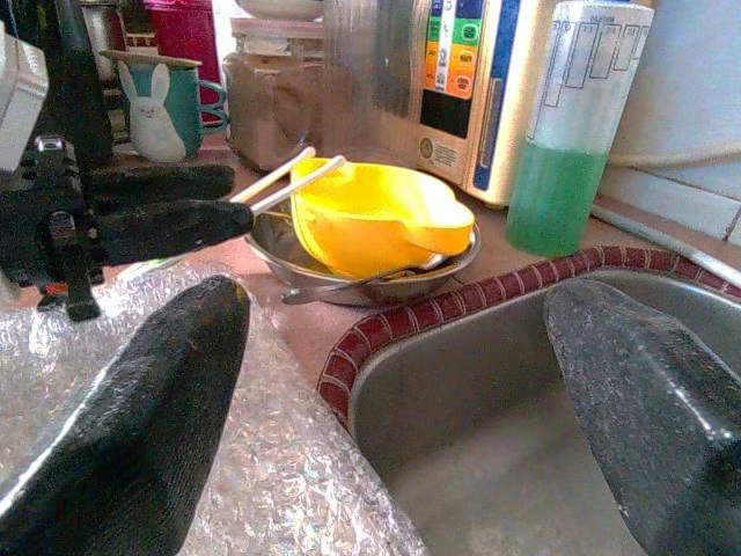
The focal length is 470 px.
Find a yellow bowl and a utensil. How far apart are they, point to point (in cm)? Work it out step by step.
Yellow bowl: at (368, 219), depth ≈ 26.1 cm
Utensil: at (296, 295), depth ≈ 28.8 cm
Difference across the image ≈ 6.3 cm
Depth difference = 28.8 − 26.1 = 2.7 cm
Distance = √(difference across the image² + depth difference²) = √(6.3² + 2.7²) = 6.9 cm
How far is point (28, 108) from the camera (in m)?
0.17
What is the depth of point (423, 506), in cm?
32.9
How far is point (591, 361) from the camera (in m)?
0.08
